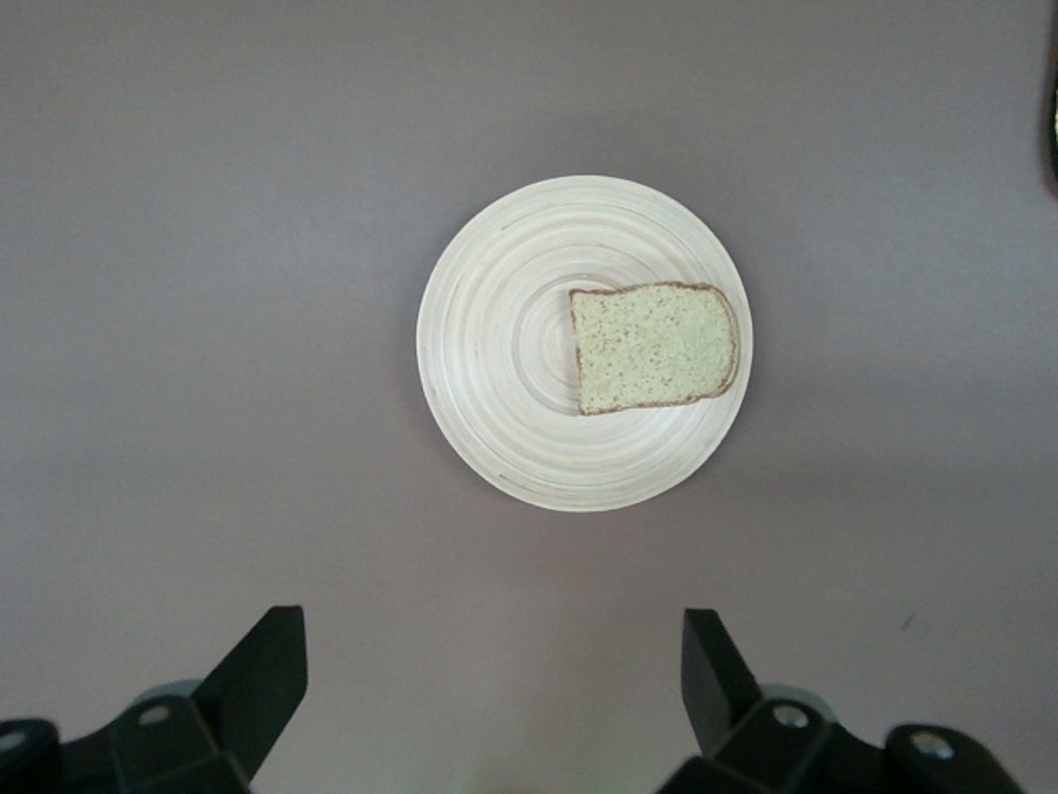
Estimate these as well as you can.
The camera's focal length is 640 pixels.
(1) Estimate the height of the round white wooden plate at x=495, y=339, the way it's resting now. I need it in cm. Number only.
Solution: 3.9
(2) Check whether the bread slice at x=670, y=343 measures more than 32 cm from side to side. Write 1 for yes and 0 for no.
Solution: 0
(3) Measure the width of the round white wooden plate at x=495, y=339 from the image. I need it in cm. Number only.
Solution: 30.4
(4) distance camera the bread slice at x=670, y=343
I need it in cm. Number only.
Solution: 57.4
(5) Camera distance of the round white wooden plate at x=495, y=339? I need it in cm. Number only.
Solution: 61.1
